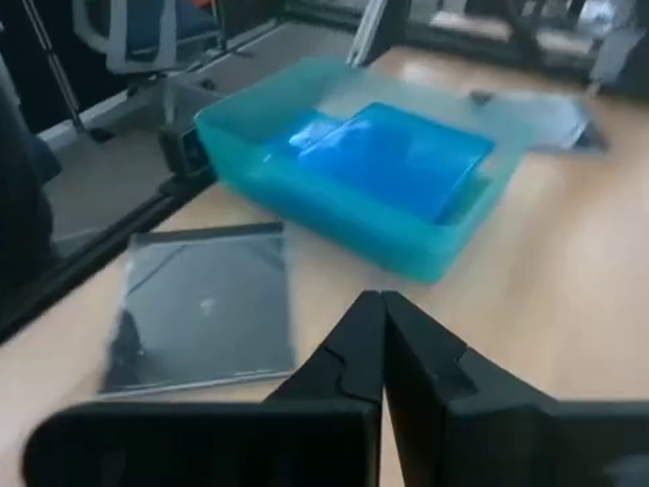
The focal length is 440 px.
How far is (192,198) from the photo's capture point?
0.409 meters

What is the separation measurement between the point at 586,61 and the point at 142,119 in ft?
6.581

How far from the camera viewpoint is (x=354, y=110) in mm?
487

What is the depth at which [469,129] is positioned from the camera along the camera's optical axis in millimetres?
424

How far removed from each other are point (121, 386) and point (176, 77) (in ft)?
5.991

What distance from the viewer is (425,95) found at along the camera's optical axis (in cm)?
43.8

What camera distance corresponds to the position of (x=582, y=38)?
2.163 ft

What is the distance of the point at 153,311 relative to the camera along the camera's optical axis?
12.16 inches

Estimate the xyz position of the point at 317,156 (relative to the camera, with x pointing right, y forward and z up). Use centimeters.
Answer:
(-0.7, 41.5, 8.3)

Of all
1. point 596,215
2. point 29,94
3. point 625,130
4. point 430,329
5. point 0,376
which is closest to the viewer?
point 430,329

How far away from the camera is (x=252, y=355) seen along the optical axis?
28.4 cm

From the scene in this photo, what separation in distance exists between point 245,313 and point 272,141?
0.199 meters

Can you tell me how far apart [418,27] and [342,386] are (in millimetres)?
733

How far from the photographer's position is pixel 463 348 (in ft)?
0.234

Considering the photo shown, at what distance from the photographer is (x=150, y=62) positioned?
1.745 metres

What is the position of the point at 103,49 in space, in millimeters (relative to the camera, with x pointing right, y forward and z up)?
(-862, 1728, 759)

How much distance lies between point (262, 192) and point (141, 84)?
6.987 feet

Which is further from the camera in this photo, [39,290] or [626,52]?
[626,52]

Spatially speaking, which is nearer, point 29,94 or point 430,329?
point 430,329

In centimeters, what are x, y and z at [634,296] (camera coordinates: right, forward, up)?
(23.4, 31.9, -4.0)

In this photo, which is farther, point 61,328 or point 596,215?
point 596,215

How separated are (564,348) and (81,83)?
7.316 ft

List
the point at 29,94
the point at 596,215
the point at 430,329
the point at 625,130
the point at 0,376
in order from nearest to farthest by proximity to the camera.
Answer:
the point at 430,329 < the point at 0,376 < the point at 596,215 < the point at 625,130 < the point at 29,94
